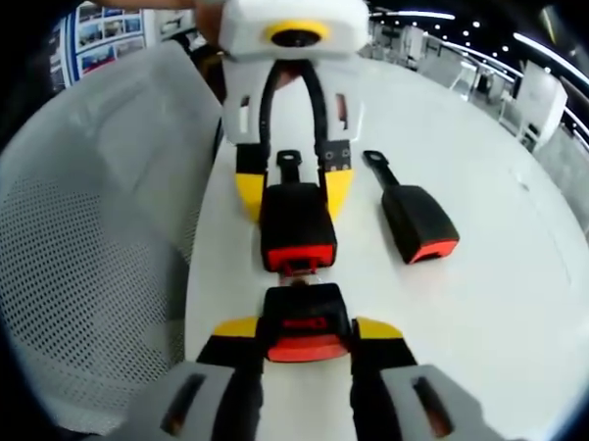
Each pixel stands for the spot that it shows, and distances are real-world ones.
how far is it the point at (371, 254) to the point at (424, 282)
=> 2.0 inches
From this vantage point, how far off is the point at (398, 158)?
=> 9.5 inches
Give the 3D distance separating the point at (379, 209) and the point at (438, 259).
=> 2.9 inches
